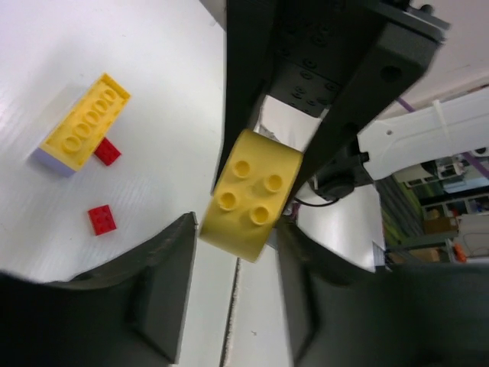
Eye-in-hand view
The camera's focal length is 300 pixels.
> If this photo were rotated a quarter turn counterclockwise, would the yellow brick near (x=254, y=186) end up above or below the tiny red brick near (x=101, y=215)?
Above.
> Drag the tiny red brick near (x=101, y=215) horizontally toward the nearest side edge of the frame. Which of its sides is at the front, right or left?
Left.
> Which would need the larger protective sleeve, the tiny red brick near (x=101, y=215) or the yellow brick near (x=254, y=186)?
The yellow brick.
